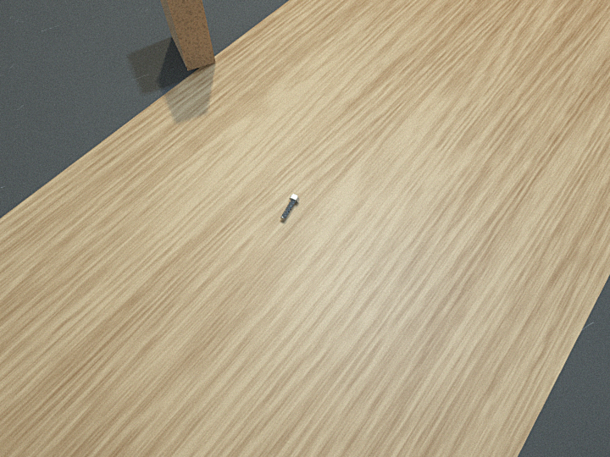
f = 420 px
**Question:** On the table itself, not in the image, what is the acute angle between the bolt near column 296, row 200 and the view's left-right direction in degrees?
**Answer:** Approx. 64°

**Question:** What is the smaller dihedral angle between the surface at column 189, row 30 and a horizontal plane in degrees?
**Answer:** Approx. 90°

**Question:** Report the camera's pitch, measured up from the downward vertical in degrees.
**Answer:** Approx. 27°

